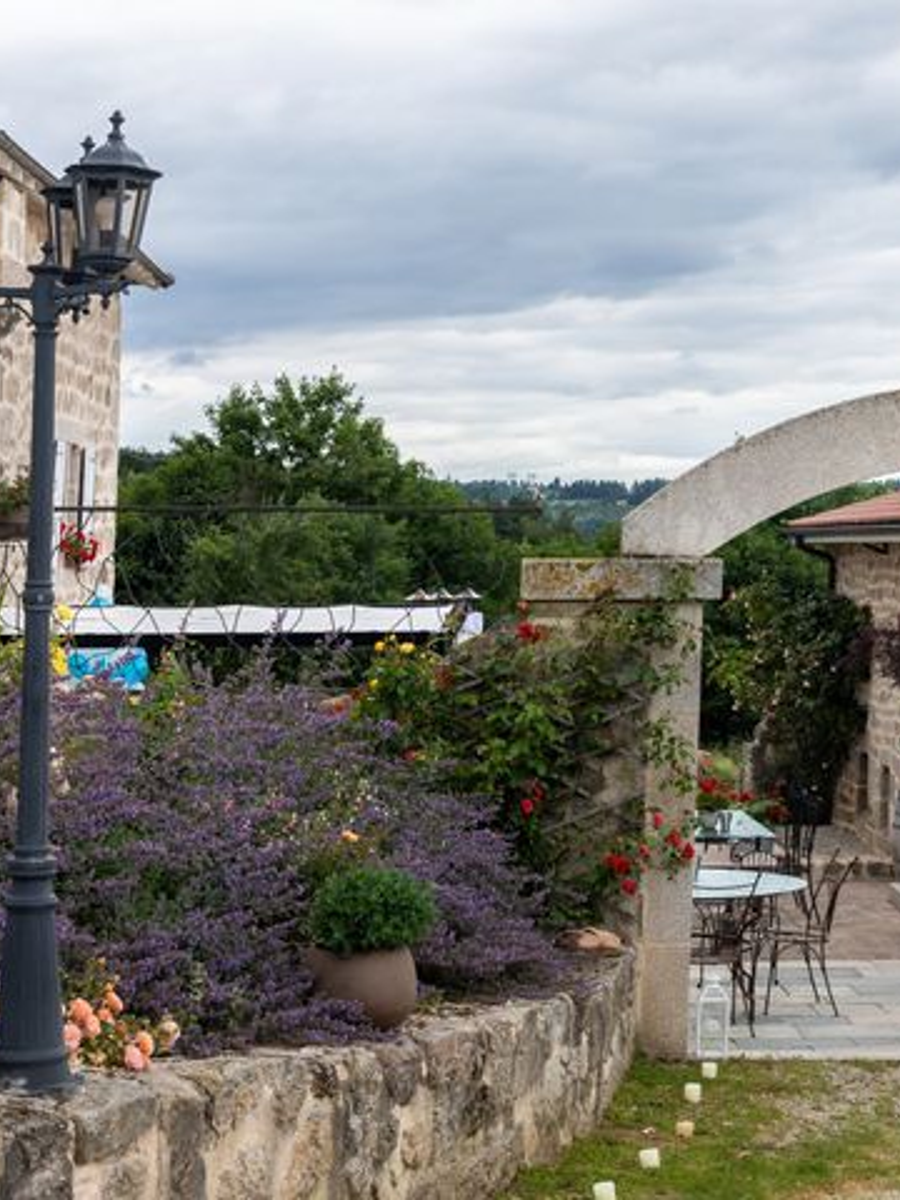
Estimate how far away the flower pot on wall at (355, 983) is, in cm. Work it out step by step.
Endpoints: (314, 982), (418, 982)
Actual span: about 35.1 cm
Span in the image = 418 - 314 = 104 px
Focal length: about 1900 px
Distance = focal length * actual span / span in the image = 1900 * 35.1 / 104 = 641.2 cm
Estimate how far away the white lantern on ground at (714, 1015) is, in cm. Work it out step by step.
Endpoints: (712, 980), (712, 1059)
Actual span: about 38.5 cm
Span in the image = 1059 - 980 = 79 px
Distance = focal length * actual span / span in the image = 1900 * 38.5 / 79 = 925.9 cm
